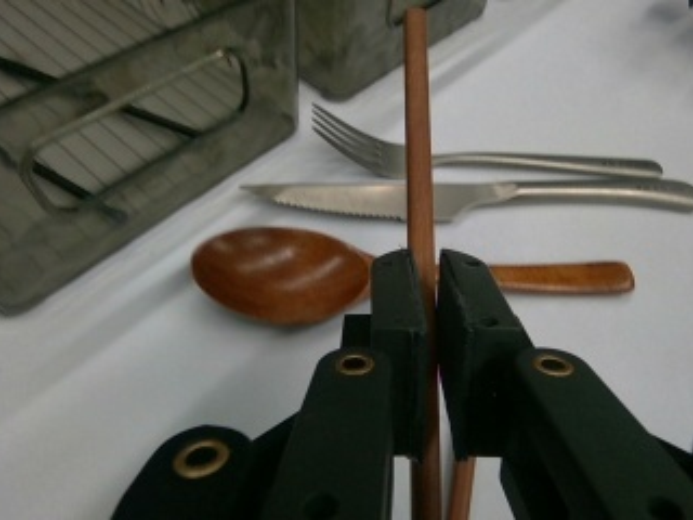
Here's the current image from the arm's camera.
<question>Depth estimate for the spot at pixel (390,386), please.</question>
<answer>6.5 cm</answer>
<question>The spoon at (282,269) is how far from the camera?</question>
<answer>17.9 cm</answer>
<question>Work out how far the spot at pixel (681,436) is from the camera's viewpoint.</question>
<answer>16.6 cm</answer>
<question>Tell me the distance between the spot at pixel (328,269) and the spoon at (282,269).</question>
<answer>1.7 cm</answer>
